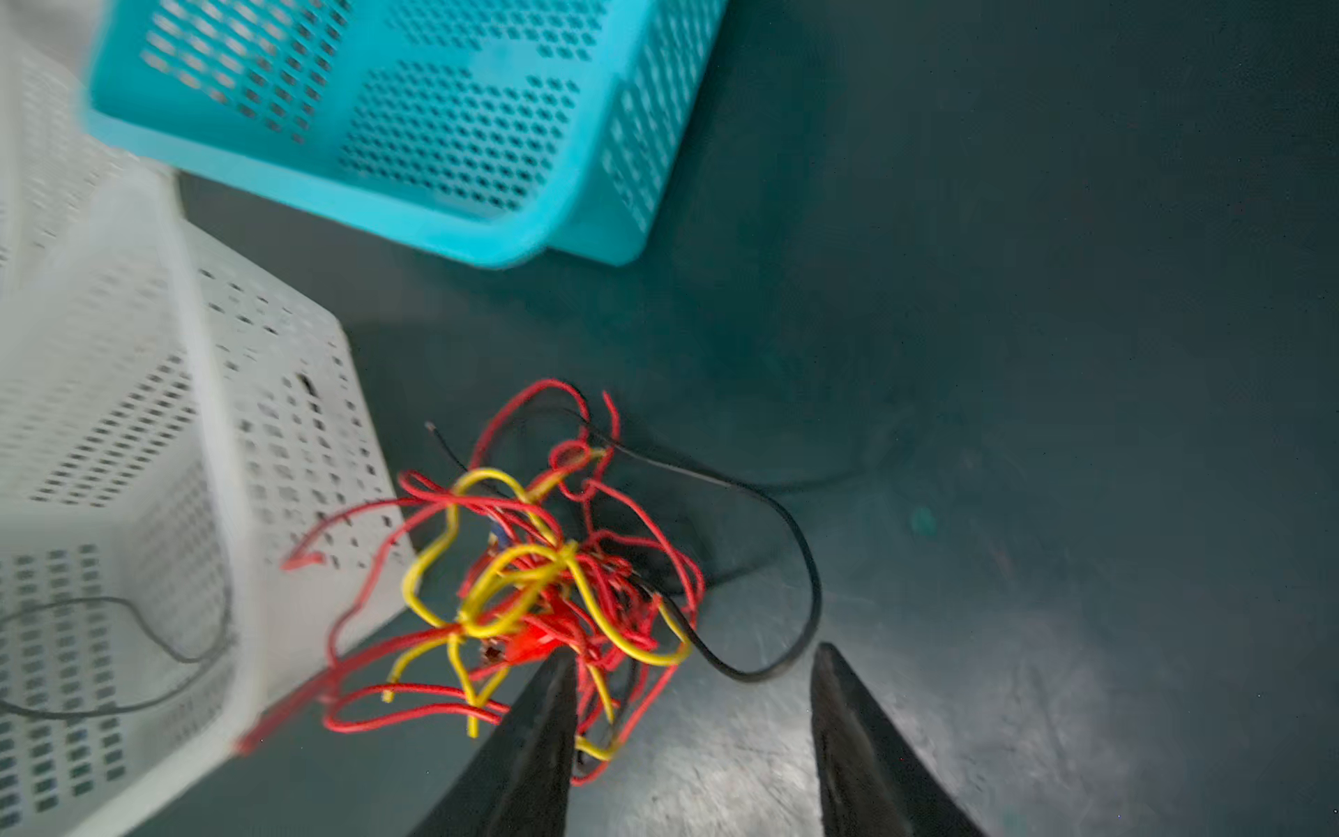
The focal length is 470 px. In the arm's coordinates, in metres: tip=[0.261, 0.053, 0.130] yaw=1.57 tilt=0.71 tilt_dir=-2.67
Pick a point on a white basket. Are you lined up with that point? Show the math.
White basket: at (211, 472)
Spot straight below the gripper: (788, 573)
Offset right in the picture ≈ -0.204 m
Offset up in the picture ≈ 0.039 m
Picture right, in the arm's axes = (cos(yaw), sin(yaw)) = (cos(1.57), sin(1.57)) = (0.001, 1.000)
Picture up, in the arm's axes = (-sin(yaw), cos(yaw)) = (-1.000, 0.001)
Move = offset right × picture right + offset up × picture up = -0.204 × (0.001, 1.000) + 0.039 × (-1.000, 0.001) = (-0.039, -0.204) m
Target = tip + move = (0.261, 0.053) + (-0.039, -0.204) = (0.222, -0.151) m
Distance to move = √((-0.039)² + (-0.204)²) = 0.208 m
Lined up (within 0.02 m)? 0.208 ≥ 0.02, so no
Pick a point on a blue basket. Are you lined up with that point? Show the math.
Blue basket: at (476, 129)
Spot straight below the gripper: (788, 573)
Offset right in the picture ≈ -0.190 m
Offset up in the picture ≈ 0.247 m
Picture right, in the arm's axes = (cos(yaw), sin(yaw)) = (cos(1.57), sin(1.57)) = (0.001, 1.000)
Picture up, in the arm's axes = (-sin(yaw), cos(yaw)) = (-1.000, 0.001)
Move = offset right × picture right + offset up × picture up = -0.190 × (0.001, 1.000) + 0.247 × (-1.000, 0.001) = (-0.247, -0.190) m
Target = tip + move = (0.261, 0.053) + (-0.247, -0.190) = (0.014, -0.137) m
Distance to move = √((-0.247)² + (-0.190)²) = 0.312 m
Lined up (within 0.02 m)? 0.312 ≥ 0.02, so no
